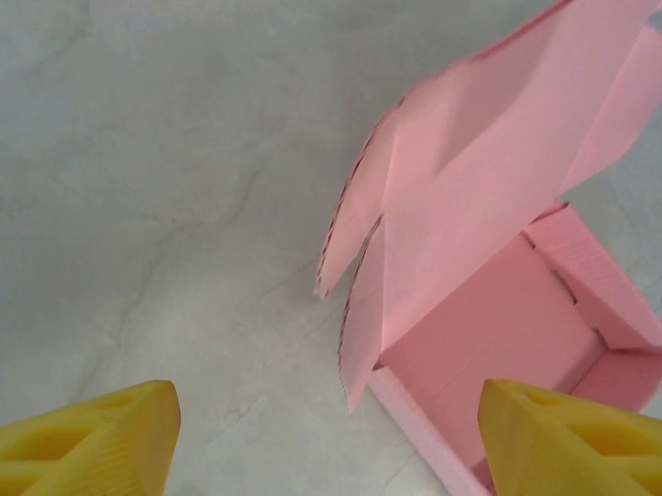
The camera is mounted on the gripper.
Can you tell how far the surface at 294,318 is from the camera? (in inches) about 8.9 inches
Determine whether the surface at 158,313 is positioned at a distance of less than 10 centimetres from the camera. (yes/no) no
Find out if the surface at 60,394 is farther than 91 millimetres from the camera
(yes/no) yes
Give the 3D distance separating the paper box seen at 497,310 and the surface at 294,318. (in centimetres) about 12.9 centimetres
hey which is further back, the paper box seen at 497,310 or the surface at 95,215 the paper box seen at 497,310
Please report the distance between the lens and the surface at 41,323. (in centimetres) about 19.7 centimetres
